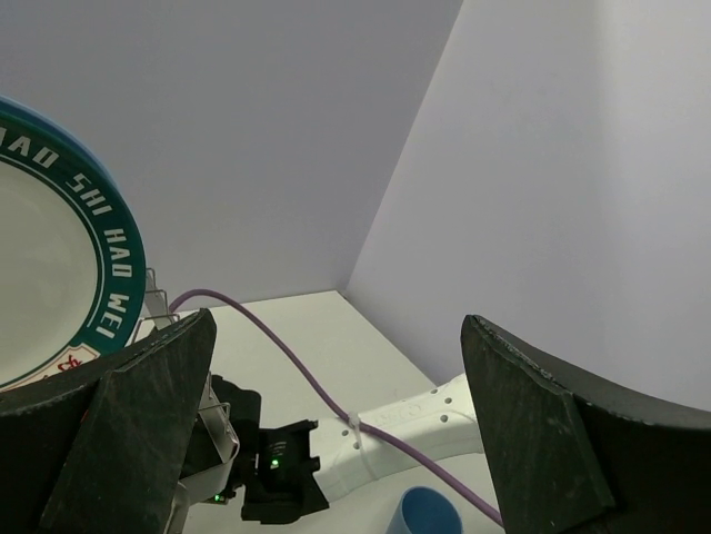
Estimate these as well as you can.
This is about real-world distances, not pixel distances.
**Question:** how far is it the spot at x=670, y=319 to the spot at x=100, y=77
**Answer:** 96.3 centimetres.

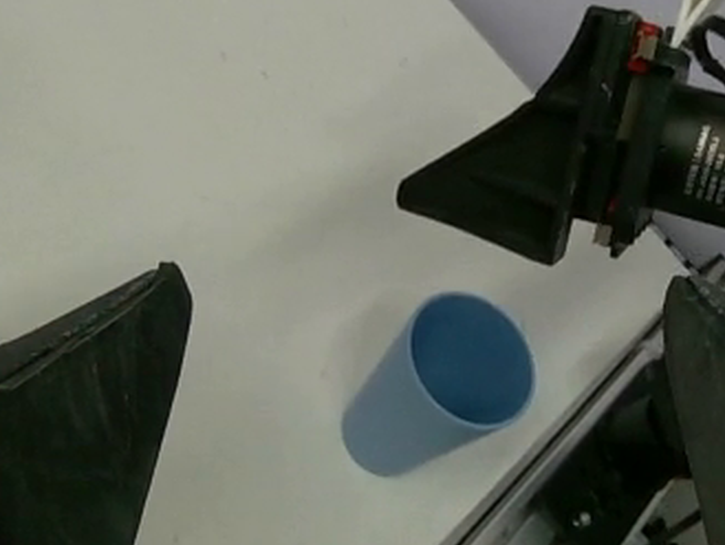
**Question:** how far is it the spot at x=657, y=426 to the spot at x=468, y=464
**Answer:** 14.0 centimetres.

